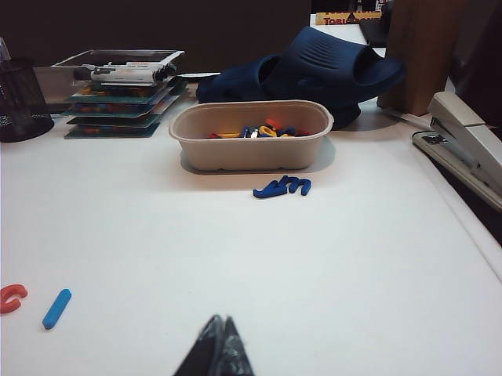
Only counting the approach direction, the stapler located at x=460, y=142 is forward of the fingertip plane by 29.3cm.
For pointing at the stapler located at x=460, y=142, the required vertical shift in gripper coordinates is down.
